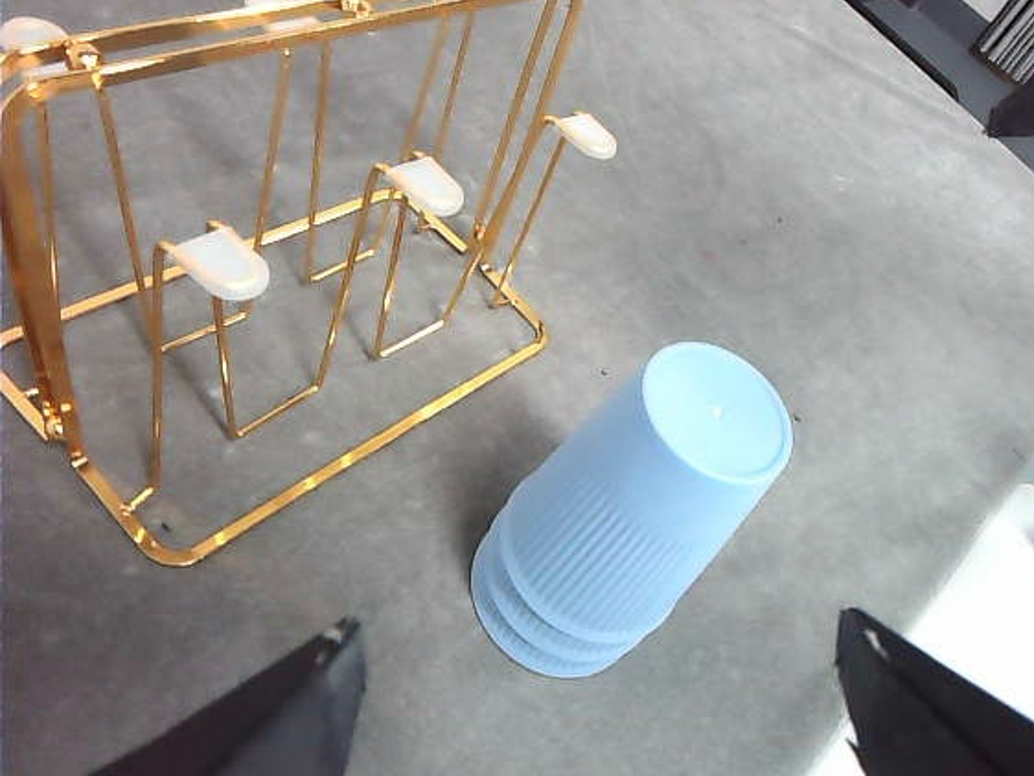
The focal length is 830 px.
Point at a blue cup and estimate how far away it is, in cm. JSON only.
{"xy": [602, 537], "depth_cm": 29.2}
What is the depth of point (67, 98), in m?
0.433
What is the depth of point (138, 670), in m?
0.307
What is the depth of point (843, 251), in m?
0.648
